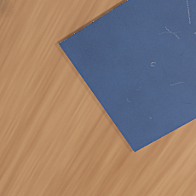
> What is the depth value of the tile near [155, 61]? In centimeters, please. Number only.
24.0
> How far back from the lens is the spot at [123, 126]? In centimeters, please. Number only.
25.5
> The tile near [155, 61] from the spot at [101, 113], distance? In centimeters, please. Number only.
4.4
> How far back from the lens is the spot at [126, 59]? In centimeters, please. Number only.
24.2
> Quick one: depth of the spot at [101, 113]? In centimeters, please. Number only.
25.7
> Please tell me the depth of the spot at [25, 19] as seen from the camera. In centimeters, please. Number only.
24.6
